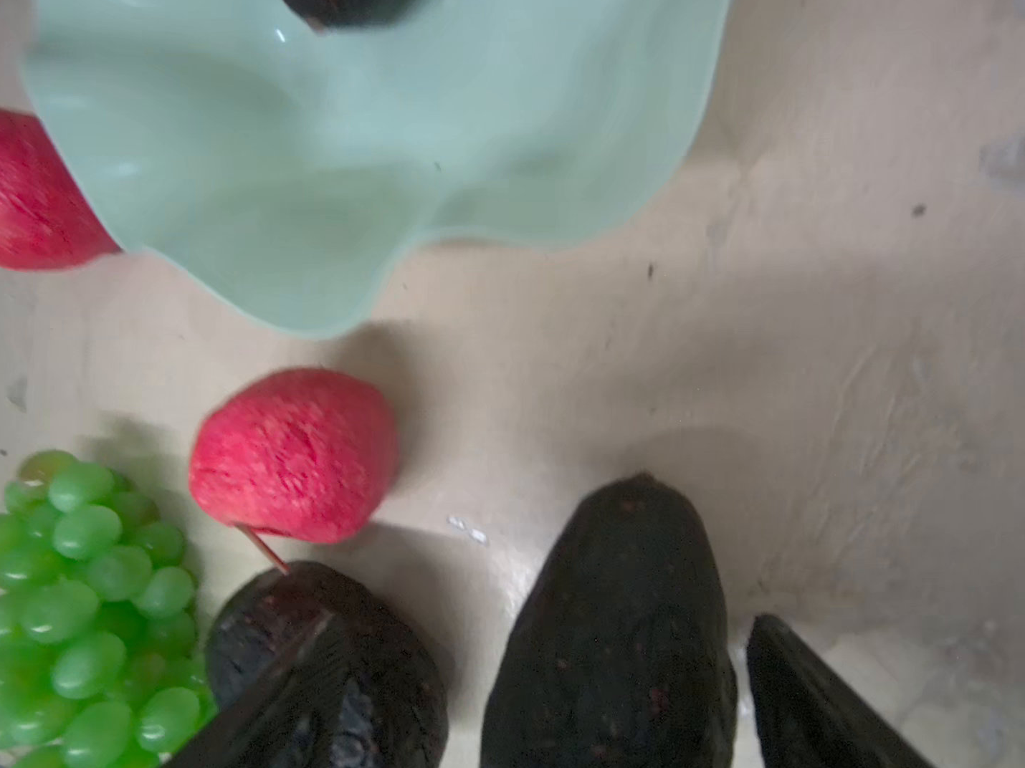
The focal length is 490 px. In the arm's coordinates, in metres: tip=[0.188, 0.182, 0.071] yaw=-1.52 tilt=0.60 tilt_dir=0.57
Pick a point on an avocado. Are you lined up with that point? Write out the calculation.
Avocado: pixel (609, 718)
Where the gripper would land if lowered vertically: (550, 636)
Gap right in the image ≈ 0.014 m
Gap up in the image ≈ -0.009 m
Image right, in the arm's axes = (cos(yaw), sin(yaw)) = (cos(-1.52), sin(-1.52)) = (0.051, -0.999)
Image up, in the arm's axes = (-sin(yaw), cos(yaw)) = (0.999, 0.051)
Move = gap right × image right + gap up × image up = 0.014 × (0.051, -0.999) + (-0.009) × (0.999, 0.051) = (-0.008, -0.014) m
Goal = tip + move = (0.188, 0.182) + (-0.008, -0.014) = (0.180, 0.168) m
Length of the move = √((-0.008)² + (-0.014)²) = 0.016 m
Lined up (within 0.02 m)? 0.016 < 0.02, so yes
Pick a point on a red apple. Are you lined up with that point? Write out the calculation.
Red apple: pixel (17, 216)
Where the gripper would land if lowered vertically: (550, 636)
Gap right in the image ≈ -0.208 m
Gap up in the image ≈ 0.109 m
Image right, in the arm's axes = (cos(yaw), sin(yaw)) = (cos(-1.52), sin(-1.52)) = (0.051, -0.999)
Image up, in the arm's axes = (-sin(yaw), cos(yaw)) = (0.999, 0.051)
Move = gap right × image right + gap up × image up = -0.208 × (0.051, -0.999) + 0.109 × (0.999, 0.051) = (0.098, 0.213) m
Goal = tip + move = (0.188, 0.182) + (0.098, 0.213) = (0.286, 0.395) m
Length of the move = √(0.098² + 0.213²) = 0.234 m
Lined up (within 0.02 m)? 0.234 ≥ 0.02, so no
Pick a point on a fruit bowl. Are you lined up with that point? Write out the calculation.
Fruit bowl: pixel (275, 154)
Where the gripper would land if lowered vertically: (550, 636)
Gap right in the image ≈ -0.108 m
Gap up in the image ≈ 0.125 m
Image right, in the arm's axes = (cos(yaw), sin(yaw)) = (cos(-1.52), sin(-1.52)) = (0.051, -0.999)
Image up, in the arm's axes = (-sin(yaw), cos(yaw)) = (0.999, 0.051)
Move = gap right × image right + gap up × image up = -0.108 × (0.051, -0.999) + 0.125 × (0.999, 0.051) = (0.119, 0.114) m
Goal = tip + move = (0.188, 0.182) + (0.119, 0.114) = (0.307, 0.296) m
Length of the move = √(0.119² + 0.114²) = 0.165 m
Lined up (within 0.02 m)? 0.165 ≥ 0.02, so no
